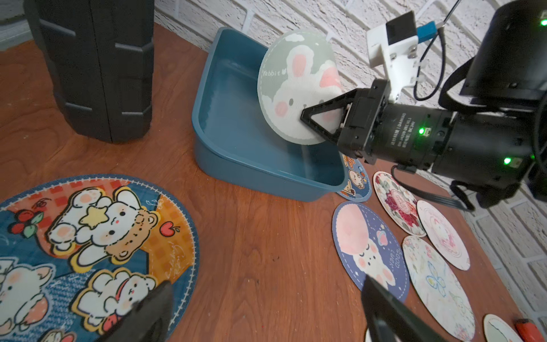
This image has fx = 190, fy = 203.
From the end effector fingertips to the blue cartoon coaster near column 365, row 241 it is 12.4 in.
